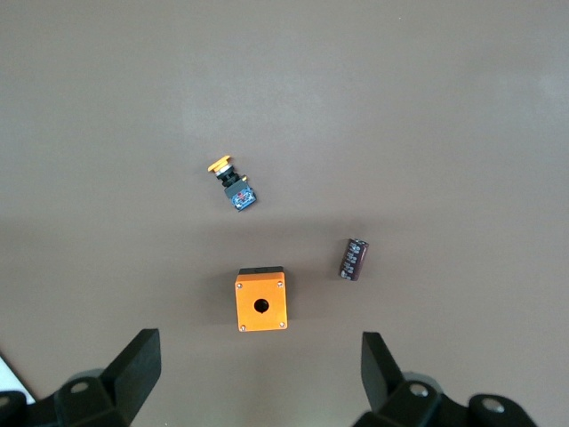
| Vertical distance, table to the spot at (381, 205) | 0 mm |
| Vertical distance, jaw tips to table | 384 mm |
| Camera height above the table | 536 mm |
